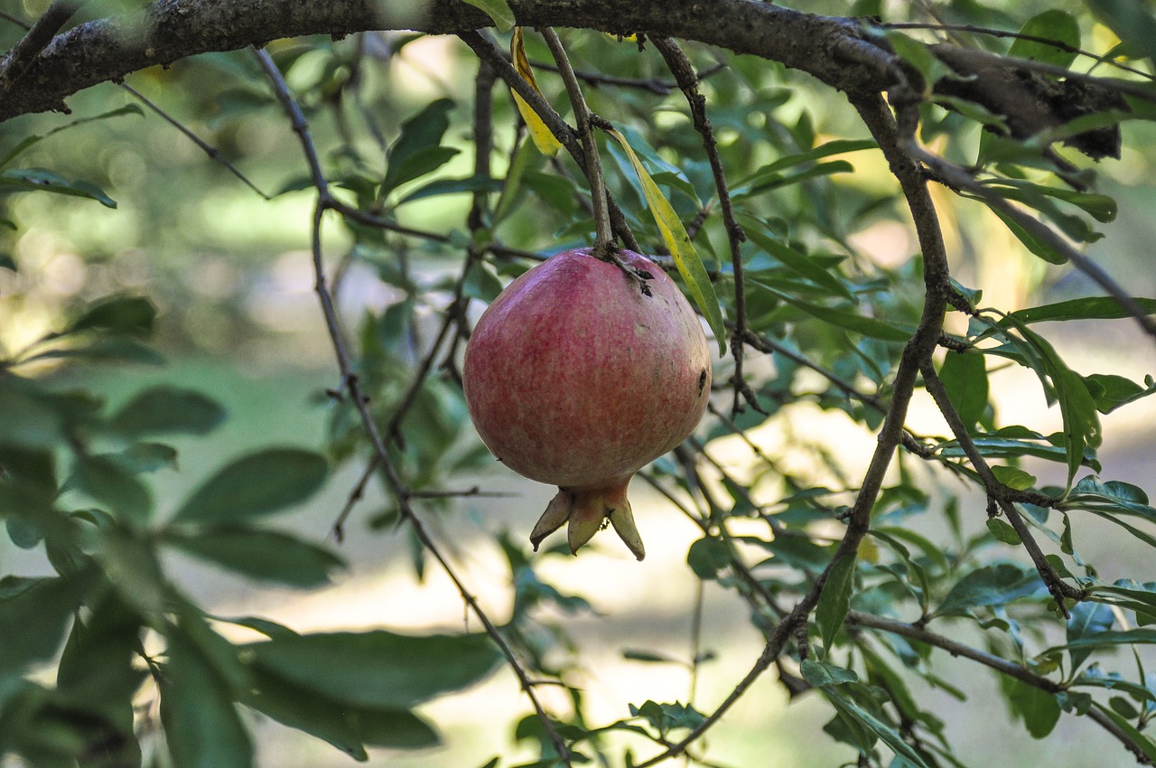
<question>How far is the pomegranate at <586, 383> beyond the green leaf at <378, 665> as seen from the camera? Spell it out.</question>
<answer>Ten centimetres.</answer>
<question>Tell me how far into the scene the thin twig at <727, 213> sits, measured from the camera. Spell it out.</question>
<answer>Fifty-three centimetres.</answer>
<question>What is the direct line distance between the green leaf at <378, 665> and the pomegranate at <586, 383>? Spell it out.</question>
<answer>Thirteen centimetres.</answer>
